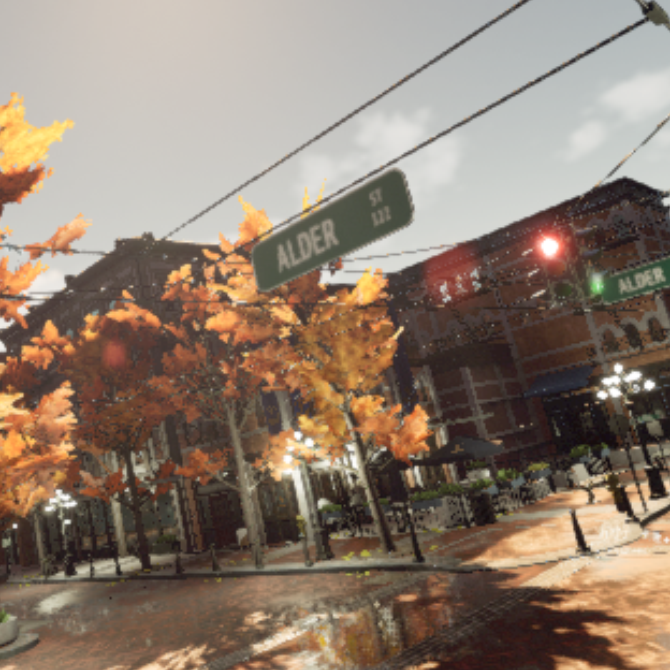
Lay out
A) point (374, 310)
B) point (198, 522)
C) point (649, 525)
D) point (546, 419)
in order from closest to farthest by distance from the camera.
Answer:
point (649, 525) → point (374, 310) → point (198, 522) → point (546, 419)

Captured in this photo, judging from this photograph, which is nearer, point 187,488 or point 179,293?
point 179,293

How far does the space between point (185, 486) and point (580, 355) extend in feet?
66.4

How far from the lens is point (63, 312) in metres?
35.9

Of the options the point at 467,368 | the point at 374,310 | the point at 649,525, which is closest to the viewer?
the point at 649,525

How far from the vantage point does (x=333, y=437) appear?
19.8 metres

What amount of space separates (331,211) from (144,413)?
1786 centimetres

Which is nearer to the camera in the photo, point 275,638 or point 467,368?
point 275,638

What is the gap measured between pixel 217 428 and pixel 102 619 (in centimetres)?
1183

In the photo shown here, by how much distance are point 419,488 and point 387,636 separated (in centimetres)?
1666

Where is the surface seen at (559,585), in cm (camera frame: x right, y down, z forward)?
(379, 441, 1309)

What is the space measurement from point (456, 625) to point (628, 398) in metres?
11.5

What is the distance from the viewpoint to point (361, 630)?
12066 millimetres

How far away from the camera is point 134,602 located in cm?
1914

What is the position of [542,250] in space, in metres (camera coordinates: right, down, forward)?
(2.57, -1.10, 9.53)

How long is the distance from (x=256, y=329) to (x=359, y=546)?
7.63 metres

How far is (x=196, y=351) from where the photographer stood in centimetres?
2363

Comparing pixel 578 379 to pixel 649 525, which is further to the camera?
pixel 578 379

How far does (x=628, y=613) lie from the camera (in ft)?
35.4

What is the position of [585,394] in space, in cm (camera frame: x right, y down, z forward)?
(1173, 287, 3637)

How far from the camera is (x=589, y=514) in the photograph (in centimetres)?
1992

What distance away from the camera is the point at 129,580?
24.0m

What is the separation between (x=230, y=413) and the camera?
23.3 m
